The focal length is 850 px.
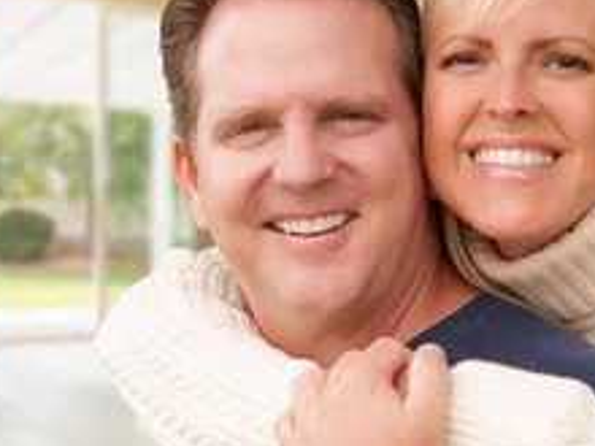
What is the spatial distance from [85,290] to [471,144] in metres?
10.2

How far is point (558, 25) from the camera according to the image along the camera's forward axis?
92 centimetres

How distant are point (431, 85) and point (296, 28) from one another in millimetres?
183

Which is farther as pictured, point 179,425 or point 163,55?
point 163,55

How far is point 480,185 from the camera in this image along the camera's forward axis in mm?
918

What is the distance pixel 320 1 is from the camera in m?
0.84

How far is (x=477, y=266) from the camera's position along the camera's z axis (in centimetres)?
97

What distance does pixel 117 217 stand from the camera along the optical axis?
7057 millimetres

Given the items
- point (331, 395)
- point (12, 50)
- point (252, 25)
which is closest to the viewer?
point (331, 395)

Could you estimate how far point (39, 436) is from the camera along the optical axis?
3.79m

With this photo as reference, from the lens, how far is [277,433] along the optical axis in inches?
27.7

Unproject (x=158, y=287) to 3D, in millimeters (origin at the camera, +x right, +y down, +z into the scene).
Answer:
(-158, 72, 946)

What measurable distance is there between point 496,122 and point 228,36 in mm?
287

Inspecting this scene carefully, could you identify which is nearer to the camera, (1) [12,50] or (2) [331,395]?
(2) [331,395]

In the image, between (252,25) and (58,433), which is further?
(58,433)

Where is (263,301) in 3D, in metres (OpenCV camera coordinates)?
(-0.04, 0.08, 0.93)

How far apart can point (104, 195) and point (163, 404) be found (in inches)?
238

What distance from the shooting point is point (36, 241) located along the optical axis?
9.85 m

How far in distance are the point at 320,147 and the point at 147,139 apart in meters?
6.68

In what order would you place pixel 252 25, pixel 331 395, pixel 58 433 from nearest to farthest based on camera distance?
pixel 331 395 → pixel 252 25 → pixel 58 433

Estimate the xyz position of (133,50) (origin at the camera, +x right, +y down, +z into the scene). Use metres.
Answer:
(-1.40, -1.48, 7.03)

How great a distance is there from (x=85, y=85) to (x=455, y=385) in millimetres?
6451

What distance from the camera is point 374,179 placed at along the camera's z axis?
862 mm
